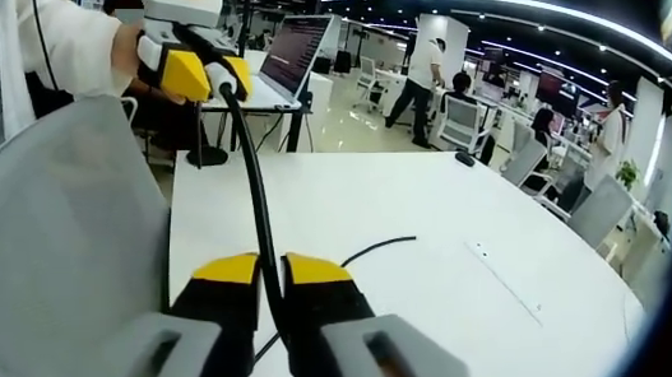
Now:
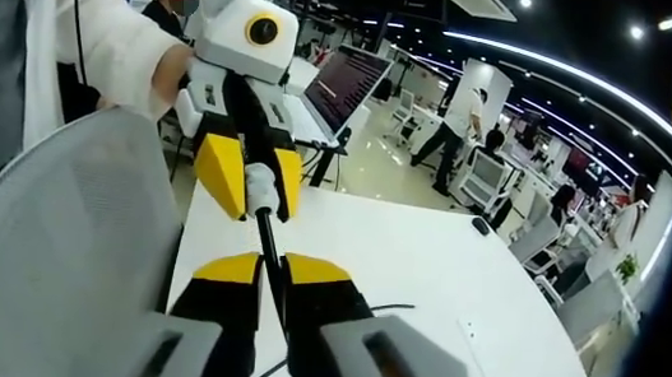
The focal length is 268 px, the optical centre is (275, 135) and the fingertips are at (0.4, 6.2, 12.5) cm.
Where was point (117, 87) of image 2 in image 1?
[81, 75]
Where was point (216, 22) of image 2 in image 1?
out of view
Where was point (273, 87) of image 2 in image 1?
[212, 29]
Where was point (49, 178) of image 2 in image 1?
[31, 164]
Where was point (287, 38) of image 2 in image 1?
out of view
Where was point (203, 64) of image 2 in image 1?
[153, 20]
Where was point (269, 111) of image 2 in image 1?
[213, 41]
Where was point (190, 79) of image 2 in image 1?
[145, 31]
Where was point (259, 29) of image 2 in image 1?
out of view
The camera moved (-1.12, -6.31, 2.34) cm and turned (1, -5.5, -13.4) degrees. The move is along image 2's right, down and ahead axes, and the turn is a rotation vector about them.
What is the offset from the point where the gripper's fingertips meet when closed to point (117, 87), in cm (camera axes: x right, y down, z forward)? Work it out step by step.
In image 1: (81, 75)
Lens distortion: too large to triangulate
Depth by eye ≈ 26.4 cm
Right of the camera ≈ -17.8 cm
Down from the camera ≈ -5.5 cm
Offset = (right, down, depth) - fingertips = (-17.8, -5.5, 26.4) - (0.4, 6.2, 12.5) = (-18.2, -11.7, 13.9) cm
Between the fingers? no
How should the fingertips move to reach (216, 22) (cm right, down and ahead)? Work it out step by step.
In image 1: out of view, so can't triangulate
Depth by eye ≈ 18.6 cm
Right of the camera ≈ -4.4 cm
Down from the camera ≈ -8.5 cm
Offset = (right, down, depth) - fingertips = (-4.4, -8.5, 18.6) - (0.4, 6.2, 12.5) = (-4.8, -14.7, 6.1) cm
Between the fingers? no
